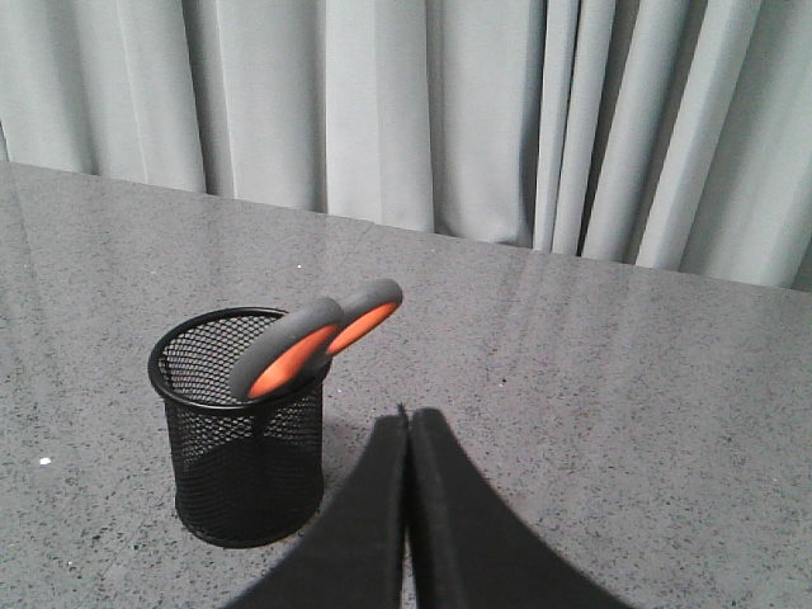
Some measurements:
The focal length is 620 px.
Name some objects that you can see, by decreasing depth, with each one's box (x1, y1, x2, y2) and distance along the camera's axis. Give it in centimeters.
- white curtain: [0, 0, 812, 289]; 61.6 cm
- black mesh pen holder: [148, 308, 329, 548]; 30.8 cm
- gray and orange scissors: [230, 279, 402, 400]; 23.9 cm

